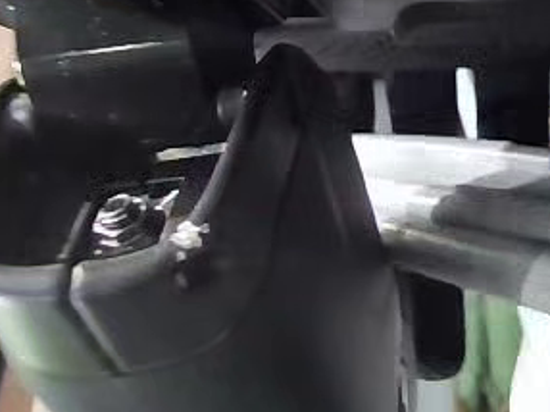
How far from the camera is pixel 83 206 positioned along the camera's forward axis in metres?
0.065

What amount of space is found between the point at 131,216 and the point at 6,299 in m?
0.012

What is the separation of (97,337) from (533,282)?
59mm

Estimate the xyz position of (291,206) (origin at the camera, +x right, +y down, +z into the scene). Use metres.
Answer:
(0.002, 0.000, 0.064)

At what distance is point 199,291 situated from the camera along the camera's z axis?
0.056 m

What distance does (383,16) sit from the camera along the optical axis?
2.67 inches

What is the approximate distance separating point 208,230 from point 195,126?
1.6cm

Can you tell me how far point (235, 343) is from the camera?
60 mm

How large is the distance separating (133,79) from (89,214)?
0.047ft

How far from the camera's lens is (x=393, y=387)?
3.42 inches

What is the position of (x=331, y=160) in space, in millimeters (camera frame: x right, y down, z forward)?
(7, -5, 71)

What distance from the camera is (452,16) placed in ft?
0.206

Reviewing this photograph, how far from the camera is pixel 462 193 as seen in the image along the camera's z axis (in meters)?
0.091

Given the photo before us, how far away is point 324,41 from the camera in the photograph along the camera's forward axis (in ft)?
0.278

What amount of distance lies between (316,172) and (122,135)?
22 mm

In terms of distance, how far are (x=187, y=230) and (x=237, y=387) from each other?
0.019 meters

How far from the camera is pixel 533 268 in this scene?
8.2cm

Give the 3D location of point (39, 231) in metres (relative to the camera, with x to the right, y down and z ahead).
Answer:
(-0.024, 0.002, 0.068)
